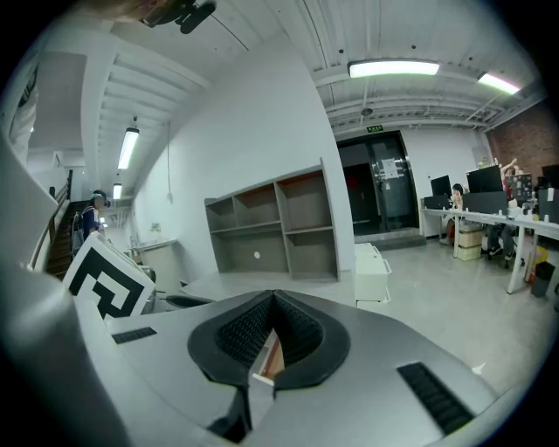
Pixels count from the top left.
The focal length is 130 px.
Q1. I need to know which of the spot at pixel (x=374, y=129) and the spot at pixel (x=241, y=143) is farther from the camera. Format: JSON
A1. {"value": "spot at pixel (x=374, y=129)"}

Q2. what depth is the spot at pixel (x=169, y=251) at
In inches, please. Round it. Format: JSON
A2. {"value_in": 44}

Q3. Is it the spot at pixel (x=354, y=297) or the spot at pixel (x=299, y=147) that's farther from the camera? Format: JSON
A3. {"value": "spot at pixel (x=299, y=147)"}

